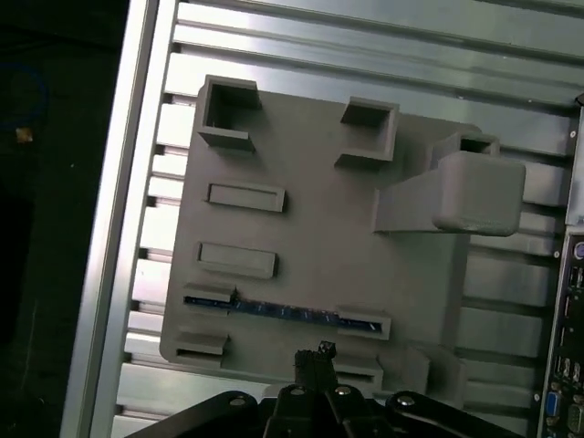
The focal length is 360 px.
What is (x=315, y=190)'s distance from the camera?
268mm

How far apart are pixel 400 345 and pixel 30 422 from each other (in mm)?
1256

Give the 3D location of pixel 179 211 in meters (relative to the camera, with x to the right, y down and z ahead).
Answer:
(-0.083, -0.009, 0.268)

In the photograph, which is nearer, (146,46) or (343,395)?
(343,395)

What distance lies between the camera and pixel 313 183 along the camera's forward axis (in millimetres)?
268

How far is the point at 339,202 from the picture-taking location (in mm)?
268

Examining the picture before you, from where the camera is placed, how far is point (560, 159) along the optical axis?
0.920ft

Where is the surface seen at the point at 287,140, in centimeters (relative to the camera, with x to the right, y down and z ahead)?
(-0.2, -6.2, 26.9)

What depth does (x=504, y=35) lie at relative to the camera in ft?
0.917

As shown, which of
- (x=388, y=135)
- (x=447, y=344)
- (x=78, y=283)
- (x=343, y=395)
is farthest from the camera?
(x=78, y=283)

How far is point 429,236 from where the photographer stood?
0.271 meters

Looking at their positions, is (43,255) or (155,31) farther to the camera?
(43,255)

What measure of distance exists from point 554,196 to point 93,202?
1.138 metres

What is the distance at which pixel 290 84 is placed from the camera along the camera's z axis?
0.275m

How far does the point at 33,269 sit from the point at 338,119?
116.4 centimetres

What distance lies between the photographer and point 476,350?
27.7 centimetres

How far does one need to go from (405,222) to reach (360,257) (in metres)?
0.085

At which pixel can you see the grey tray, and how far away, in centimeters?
[319,237], 26.8 centimeters
